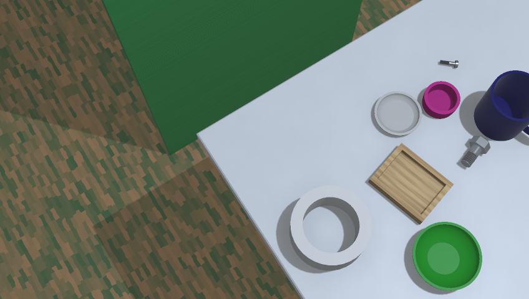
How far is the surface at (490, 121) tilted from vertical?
~1 degree.

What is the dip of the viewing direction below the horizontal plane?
~72 degrees.

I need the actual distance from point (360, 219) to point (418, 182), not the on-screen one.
~11.6 centimeters.

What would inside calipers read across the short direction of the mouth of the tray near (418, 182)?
~5.8 centimeters.

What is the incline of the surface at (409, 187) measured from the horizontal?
~0 degrees.

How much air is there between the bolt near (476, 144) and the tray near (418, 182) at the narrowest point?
~3.6 centimeters.

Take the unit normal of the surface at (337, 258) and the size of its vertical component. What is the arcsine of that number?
~90 degrees.

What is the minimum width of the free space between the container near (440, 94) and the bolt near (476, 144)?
~4.5 centimeters.

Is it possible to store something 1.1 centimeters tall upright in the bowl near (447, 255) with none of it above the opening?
Yes.

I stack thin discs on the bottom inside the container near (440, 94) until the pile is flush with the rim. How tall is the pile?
~1.9 centimeters.

